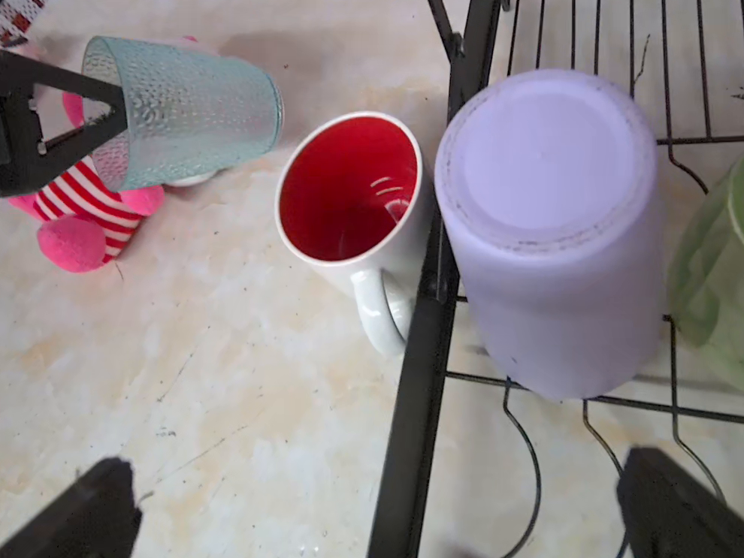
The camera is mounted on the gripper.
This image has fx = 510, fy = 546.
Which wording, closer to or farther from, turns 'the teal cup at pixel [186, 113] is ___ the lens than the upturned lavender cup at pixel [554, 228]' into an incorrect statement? Closer to
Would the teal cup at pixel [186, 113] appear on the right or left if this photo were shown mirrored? Right
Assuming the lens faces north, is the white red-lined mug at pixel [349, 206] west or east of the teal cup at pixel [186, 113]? East
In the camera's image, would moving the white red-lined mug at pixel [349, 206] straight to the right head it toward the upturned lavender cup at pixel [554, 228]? Yes
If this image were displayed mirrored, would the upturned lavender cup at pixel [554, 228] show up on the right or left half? Left
